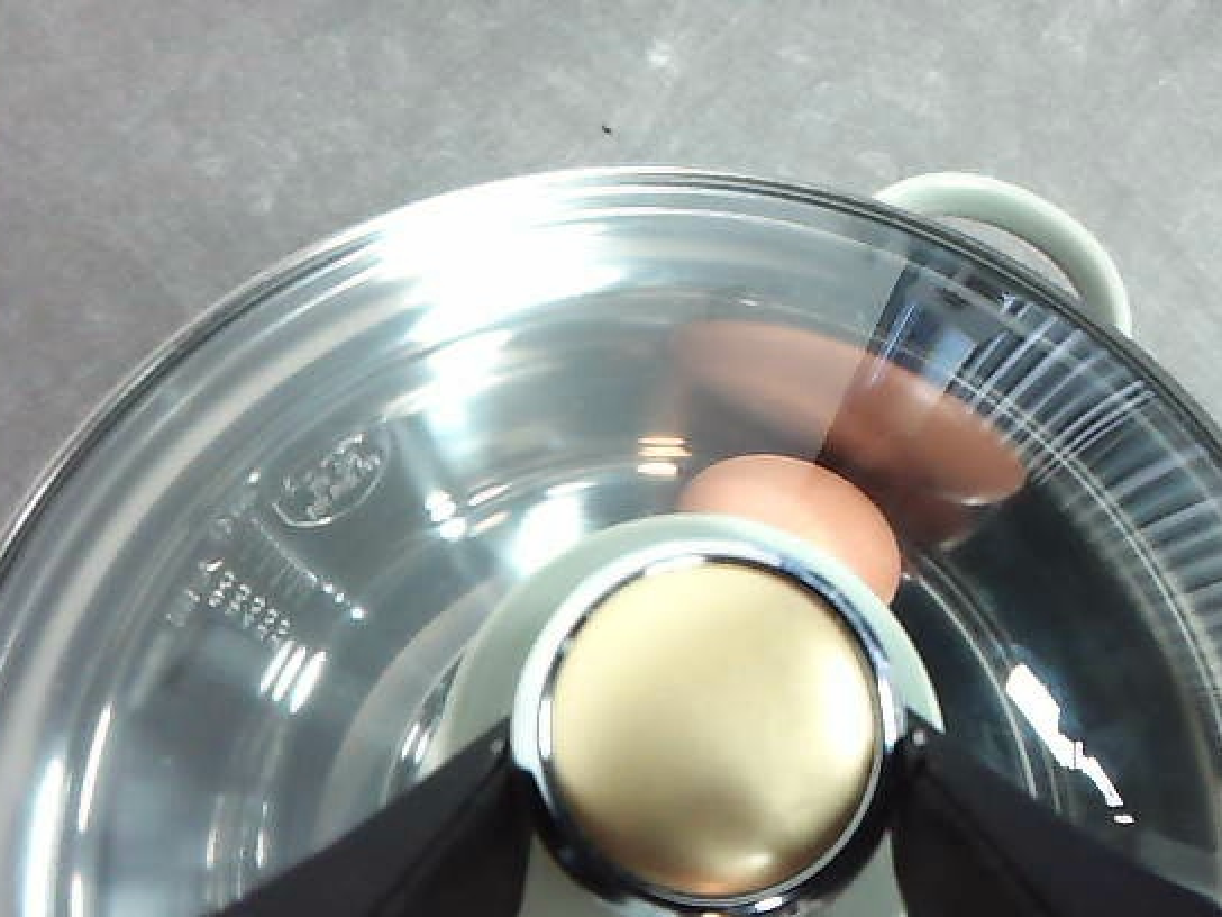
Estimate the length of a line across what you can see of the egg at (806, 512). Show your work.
Real size ≈ 5.0 cm
Edge pixels: (708, 469), (897, 553)
Size in pixels = √((897 - 708)² + (553 - 469)²) = 207 px
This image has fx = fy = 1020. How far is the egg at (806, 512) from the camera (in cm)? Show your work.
Distance = focal length × real size / size in pixels = 1020 × 5.0 / 207 = 24.6 cm
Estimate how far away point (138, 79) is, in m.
0.371
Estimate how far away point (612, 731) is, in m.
0.120
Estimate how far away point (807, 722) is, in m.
0.121
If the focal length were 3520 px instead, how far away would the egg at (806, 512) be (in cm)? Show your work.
Distance = focal length × real size / size in pixels = 3520 × 5.0 / 207 = 85.0 cm
